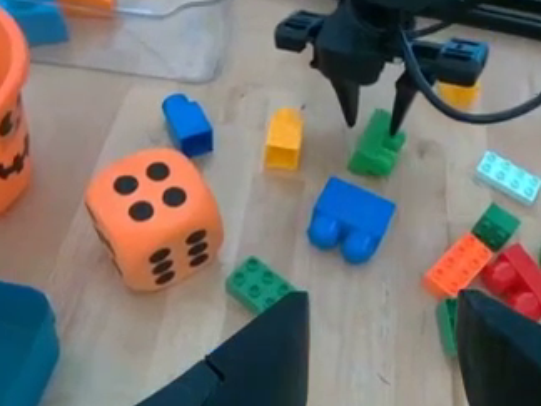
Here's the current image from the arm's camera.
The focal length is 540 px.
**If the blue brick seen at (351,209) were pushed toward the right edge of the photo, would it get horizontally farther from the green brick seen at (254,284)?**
yes

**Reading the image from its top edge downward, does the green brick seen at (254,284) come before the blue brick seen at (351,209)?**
no

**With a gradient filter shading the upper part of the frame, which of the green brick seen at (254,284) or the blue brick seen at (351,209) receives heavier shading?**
the blue brick

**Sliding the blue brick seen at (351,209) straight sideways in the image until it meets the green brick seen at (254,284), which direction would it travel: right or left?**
left

